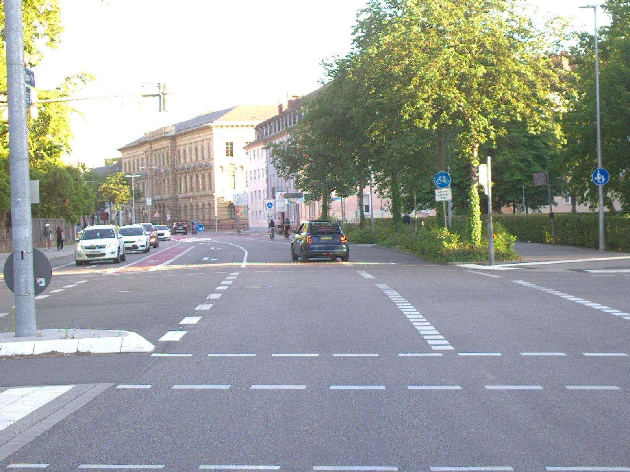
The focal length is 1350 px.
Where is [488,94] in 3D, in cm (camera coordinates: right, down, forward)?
(537, -435, 4159)

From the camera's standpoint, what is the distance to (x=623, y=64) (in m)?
53.8

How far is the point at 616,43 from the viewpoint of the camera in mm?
54049

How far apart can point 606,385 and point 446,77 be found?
2942 cm

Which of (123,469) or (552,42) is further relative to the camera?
(552,42)

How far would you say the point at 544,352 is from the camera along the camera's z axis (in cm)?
1555

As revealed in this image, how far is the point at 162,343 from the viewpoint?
16.1 m

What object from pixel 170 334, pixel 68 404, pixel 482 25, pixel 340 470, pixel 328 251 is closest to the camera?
pixel 340 470

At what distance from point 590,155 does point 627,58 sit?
264 inches

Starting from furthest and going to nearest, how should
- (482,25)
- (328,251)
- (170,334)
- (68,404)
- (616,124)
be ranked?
(616,124) > (328,251) > (482,25) > (170,334) > (68,404)

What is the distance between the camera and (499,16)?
41.4 metres

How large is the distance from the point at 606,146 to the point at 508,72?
11845mm

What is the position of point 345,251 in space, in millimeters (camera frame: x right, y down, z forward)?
(1062, 534, 47350)

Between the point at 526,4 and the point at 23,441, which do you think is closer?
the point at 23,441

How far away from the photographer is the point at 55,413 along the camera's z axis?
10.6 m

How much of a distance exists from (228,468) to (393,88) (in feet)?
139

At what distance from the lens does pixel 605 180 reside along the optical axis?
155ft

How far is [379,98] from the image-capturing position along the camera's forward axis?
45.5 m

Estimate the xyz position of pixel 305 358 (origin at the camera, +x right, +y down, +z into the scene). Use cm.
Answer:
(-10, 135, 1489)

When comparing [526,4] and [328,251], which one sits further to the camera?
[328,251]

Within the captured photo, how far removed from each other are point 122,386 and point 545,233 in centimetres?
4980

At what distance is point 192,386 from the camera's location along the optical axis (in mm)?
12331

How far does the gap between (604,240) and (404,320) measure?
102 feet
